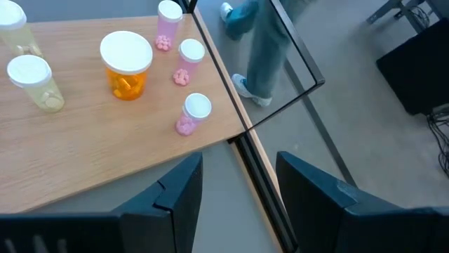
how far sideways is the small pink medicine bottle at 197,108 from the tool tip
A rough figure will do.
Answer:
Left: 3 centimetres
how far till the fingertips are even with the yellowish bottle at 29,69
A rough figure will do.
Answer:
8 centimetres
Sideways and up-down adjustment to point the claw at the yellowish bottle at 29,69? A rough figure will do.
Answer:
Left: 16 centimetres; up: 4 centimetres
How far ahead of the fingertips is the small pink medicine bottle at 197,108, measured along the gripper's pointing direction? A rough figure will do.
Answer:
12 centimetres
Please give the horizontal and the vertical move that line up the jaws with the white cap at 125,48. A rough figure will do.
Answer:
Left: 10 centimetres; up: 5 centimetres
